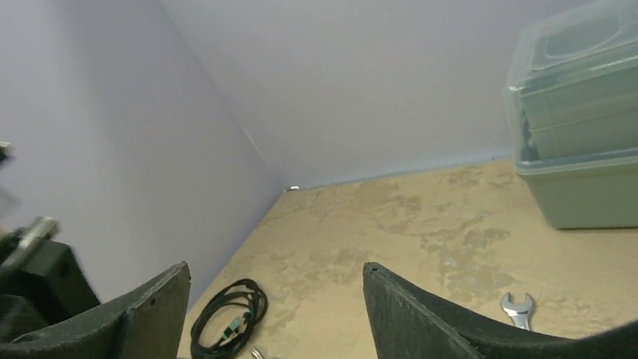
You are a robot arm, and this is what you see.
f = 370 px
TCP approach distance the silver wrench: 11 cm
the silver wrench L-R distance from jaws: right: 27 cm
